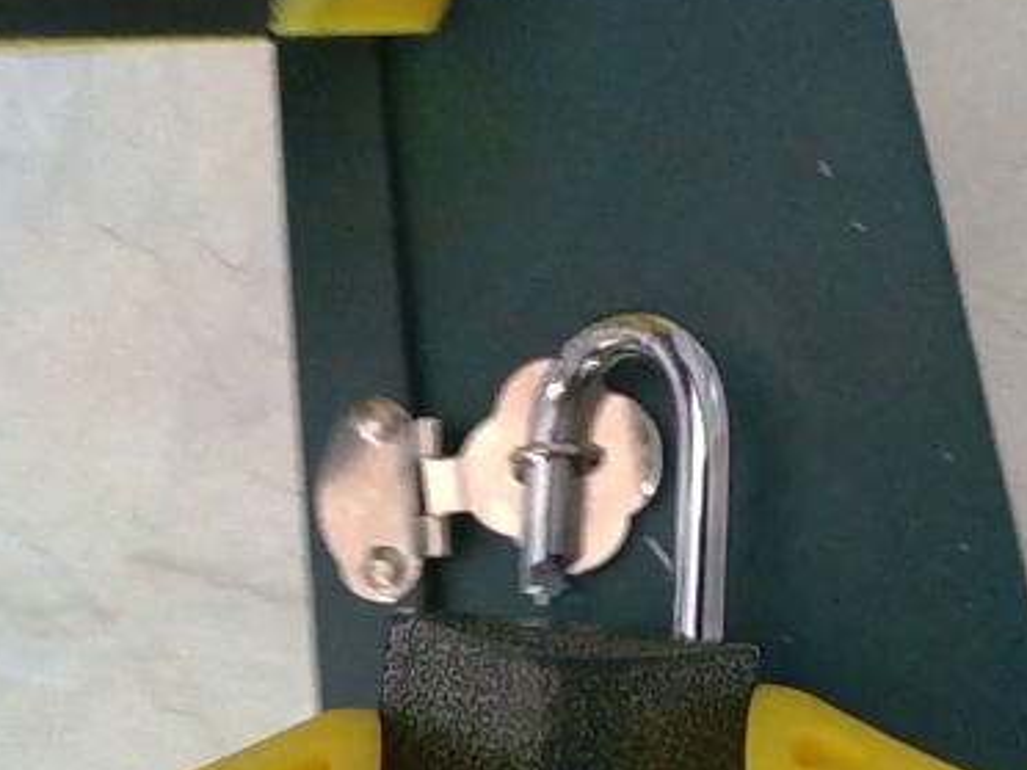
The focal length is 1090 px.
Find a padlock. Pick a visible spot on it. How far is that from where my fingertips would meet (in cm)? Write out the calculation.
Where the fingertips would meet: at (556, 768), depth ≈ 9.3 cm
Padlock: at (561, 757), depth ≈ 8.6 cm
Ahead = object depth − fingertip depth = 8.6 − 9.3 = -0.7 cm
Right of the fingertips ≈ 0.0 cm
Down from the fingertips ≈ -0.4 cm
Distance = √(ahead² + right² + down²) = √((-0.7)² + 0.0² + (-0.4)²) = 0.8 cm
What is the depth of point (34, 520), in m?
0.316
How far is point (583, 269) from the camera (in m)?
0.121
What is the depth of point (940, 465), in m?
0.106
